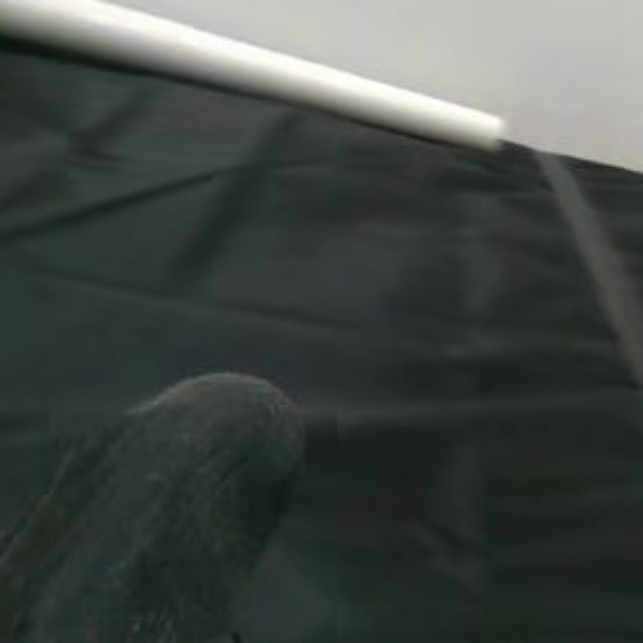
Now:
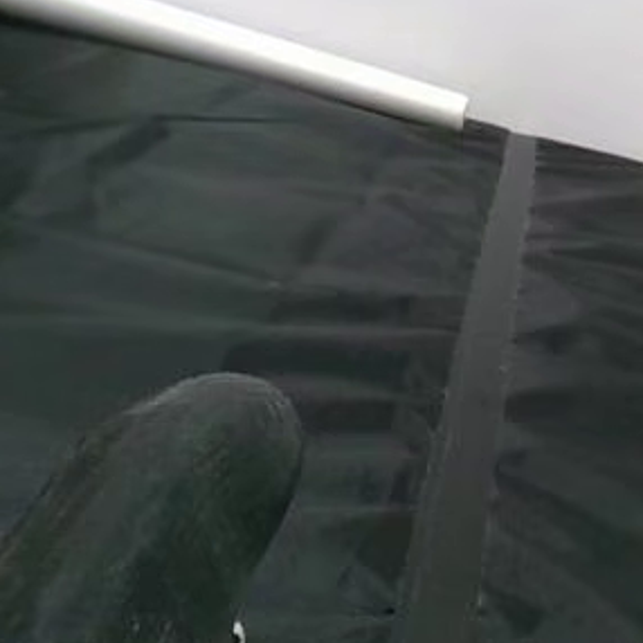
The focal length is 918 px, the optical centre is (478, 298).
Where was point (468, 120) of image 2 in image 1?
[499, 141]
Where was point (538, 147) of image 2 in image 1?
[568, 167]
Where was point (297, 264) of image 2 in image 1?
[456, 324]
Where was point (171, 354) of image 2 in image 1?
[417, 446]
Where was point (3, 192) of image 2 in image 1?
[141, 264]
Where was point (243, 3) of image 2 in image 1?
[259, 22]
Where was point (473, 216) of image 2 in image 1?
[567, 253]
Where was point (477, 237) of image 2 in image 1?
[586, 276]
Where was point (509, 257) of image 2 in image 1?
[626, 297]
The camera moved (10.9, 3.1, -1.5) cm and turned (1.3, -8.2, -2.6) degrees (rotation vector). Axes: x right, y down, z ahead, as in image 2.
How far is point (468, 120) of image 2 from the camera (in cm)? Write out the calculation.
Same point in image 1: (499, 141)
Lens distortion: small
Corrected for the turn = (499, 141) rotated by (-1.3, 8.2, 2.6) degrees = (638, 164)
Disparity in x = 638 - 468 = 170 px
Pixels from centre = 638 - 478 = 160 px
Depth = (focal length * move right - pixels from centre * move ahead) / disparity = (918 * 10.9 - 160 * (-1.5)) / 170 = (10006.2 - (-240)) / 170 = 10246.2 / 170 = 60.3 cm
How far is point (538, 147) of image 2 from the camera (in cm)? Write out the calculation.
Same point in image 1: (568, 167)
Lens distortion: small
Corrected for the turn = (568, 167) rotated by (-1.3, 8.2, 2.6) degrees = (709, 193)
Disparity in x = 709 - 538 = 171 px
Pixels from centre = 709 - 478 = 231 px
Depth = (focal length * move right - pixels from centre * move ahead) / disparity = (918 * 10.9 - 231 * (-1.5)) / 171 = (10006.2 - (-346.5)) / 171 = 10352.7 / 171 = 60.5 cm
